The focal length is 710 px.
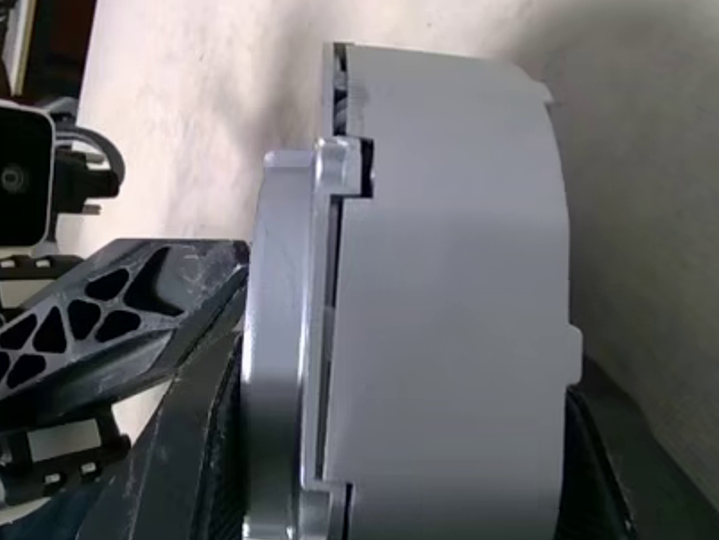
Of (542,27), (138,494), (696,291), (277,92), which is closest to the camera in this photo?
(138,494)

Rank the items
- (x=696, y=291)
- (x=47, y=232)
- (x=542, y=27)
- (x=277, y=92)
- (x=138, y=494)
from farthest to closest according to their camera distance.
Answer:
(x=277, y=92) → (x=47, y=232) → (x=542, y=27) → (x=696, y=291) → (x=138, y=494)

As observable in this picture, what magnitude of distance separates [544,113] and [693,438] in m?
0.049

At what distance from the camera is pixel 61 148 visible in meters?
0.198

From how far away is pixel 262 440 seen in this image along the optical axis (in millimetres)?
76

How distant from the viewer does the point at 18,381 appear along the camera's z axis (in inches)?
5.87

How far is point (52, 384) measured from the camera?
0.146 metres

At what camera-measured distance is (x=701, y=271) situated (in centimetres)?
9.9

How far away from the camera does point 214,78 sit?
12.22 inches

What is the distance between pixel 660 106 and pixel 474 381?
61mm

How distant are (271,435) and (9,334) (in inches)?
4.05

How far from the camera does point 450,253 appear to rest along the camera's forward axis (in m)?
0.071

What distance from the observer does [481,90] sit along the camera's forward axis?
8.5 centimetres

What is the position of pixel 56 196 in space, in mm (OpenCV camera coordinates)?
(-85, -21, 192)

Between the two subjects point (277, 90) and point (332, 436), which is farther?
point (277, 90)

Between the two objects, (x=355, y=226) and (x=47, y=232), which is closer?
(x=355, y=226)

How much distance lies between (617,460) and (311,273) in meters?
0.035

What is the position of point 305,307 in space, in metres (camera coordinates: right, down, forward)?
(-0.006, 0.004, 0.072)

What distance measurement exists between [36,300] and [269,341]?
10.4 centimetres

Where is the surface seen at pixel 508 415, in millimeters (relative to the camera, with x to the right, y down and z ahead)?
(14, 14, 70)

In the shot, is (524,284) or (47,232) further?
(47,232)

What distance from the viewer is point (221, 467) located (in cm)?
6.9
